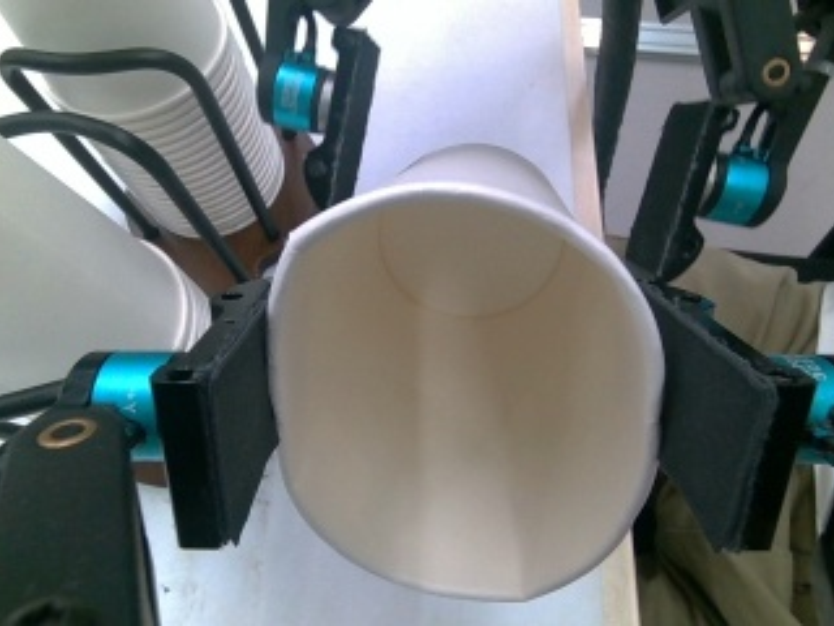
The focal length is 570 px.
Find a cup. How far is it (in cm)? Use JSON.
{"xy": [467, 363], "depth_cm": 15.4}
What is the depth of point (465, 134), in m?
0.319
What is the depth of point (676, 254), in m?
0.126
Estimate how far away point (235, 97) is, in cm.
23.2
